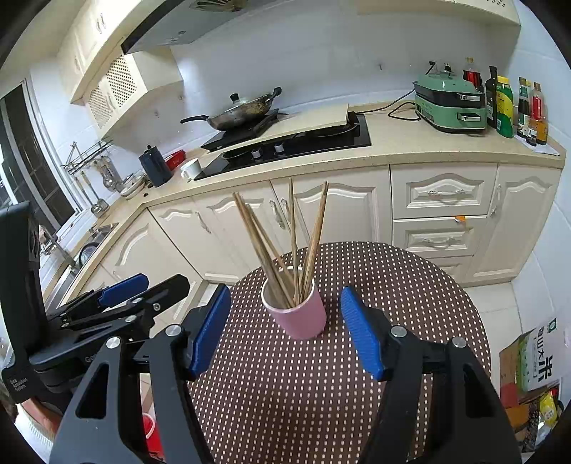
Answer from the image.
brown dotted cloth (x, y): (286, 393)
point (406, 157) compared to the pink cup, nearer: The pink cup
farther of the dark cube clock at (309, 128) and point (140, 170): No dark cube clock in this image
